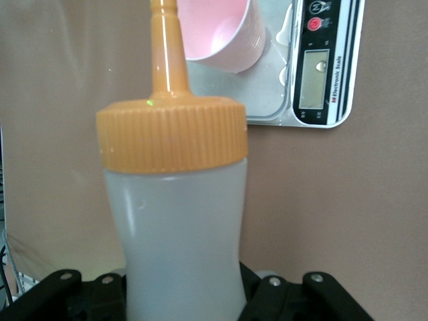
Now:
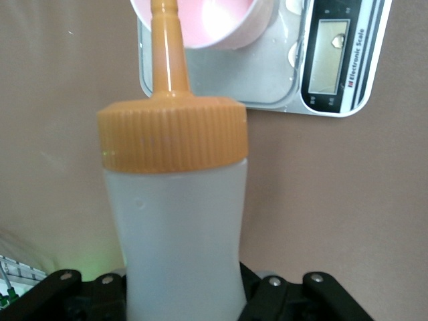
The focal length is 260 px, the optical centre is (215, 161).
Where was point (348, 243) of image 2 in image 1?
[347, 254]
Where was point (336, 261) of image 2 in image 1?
[337, 274]
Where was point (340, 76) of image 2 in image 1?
[325, 94]
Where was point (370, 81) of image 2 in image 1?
[350, 97]
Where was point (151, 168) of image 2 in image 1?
moved
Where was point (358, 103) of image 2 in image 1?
[342, 116]
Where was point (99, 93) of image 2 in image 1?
hidden
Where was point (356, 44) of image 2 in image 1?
[335, 68]
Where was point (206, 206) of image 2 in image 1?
moved
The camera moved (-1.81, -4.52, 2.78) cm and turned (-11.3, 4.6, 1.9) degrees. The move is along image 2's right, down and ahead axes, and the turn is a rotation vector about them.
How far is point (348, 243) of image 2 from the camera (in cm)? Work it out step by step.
In image 1: (347, 254)
Lens distortion: small
Corrected for the turn = (347, 254) rotated by (11.3, -4.6, -1.9) degrees = (318, 193)
Shift in y = 193 - 243 = -50 px
Pixels from centre = 193 - 161 = 32 px
Depth = (focal length * move down - pixels from centre * move ahead) / shift = (260 * (-4.52) - 32 * 2.78) / (-50) = (-1175.2 - 88.96) / (-50) = -1264.16 / (-50) = 25.3 cm
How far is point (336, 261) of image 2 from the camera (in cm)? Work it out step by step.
In image 1: (337, 274)
Lens distortion: small
Corrected for the turn = (337, 274) rotated by (11.3, -4.6, -1.9) degrees = (309, 211)
Shift in y = 211 - 261 = -50 px
Pixels from centre = 211 - 161 = 50 px
Depth = (focal length * move down - pixels from centre * move ahead) / shift = (260 * (-4.52) - 50 * 2.78) / (-50) = (-1175.2 - 139) / (-50) = -1314.2 / (-50) = 26.3 cm
